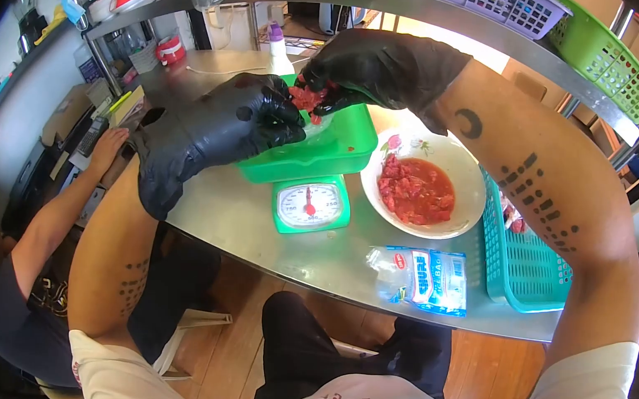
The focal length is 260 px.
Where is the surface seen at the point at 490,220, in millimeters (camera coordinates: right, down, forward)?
(303, 34, 381)

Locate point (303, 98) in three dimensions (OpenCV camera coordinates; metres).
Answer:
(-0.018, -0.107, 0.254)

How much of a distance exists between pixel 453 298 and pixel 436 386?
282 mm

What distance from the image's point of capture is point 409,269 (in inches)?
13.23

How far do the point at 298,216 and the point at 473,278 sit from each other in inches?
13.26

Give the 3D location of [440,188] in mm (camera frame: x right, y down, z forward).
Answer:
(221, -22, 429)

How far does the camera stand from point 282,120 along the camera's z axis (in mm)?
226

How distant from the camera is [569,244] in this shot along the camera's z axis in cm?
10.9

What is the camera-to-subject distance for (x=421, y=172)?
44.5 centimetres

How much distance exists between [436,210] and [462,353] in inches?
40.02

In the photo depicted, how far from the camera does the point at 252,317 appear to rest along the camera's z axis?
1082mm

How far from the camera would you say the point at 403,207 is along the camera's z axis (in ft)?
1.34

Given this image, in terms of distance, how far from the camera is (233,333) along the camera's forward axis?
1046 mm

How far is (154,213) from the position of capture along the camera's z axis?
0.17m

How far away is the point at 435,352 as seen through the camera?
469 millimetres
